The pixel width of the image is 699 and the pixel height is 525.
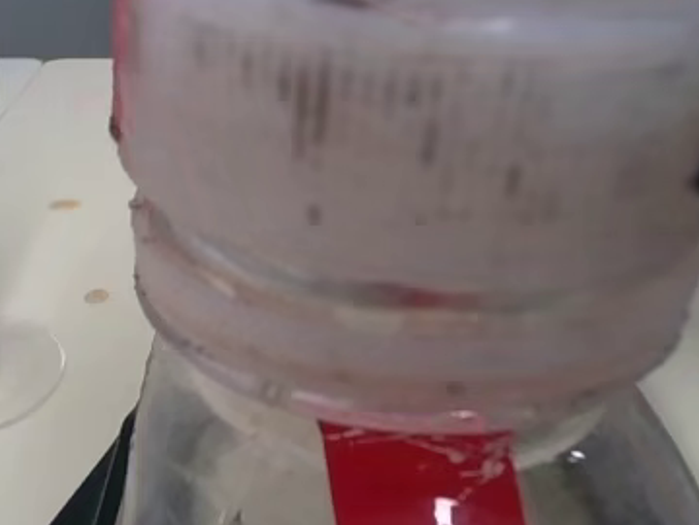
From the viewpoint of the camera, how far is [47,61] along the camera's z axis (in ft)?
1.879

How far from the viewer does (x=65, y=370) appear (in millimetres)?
290

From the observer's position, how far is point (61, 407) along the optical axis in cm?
27.2

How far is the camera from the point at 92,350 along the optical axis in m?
0.298

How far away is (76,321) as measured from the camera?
0.314 meters
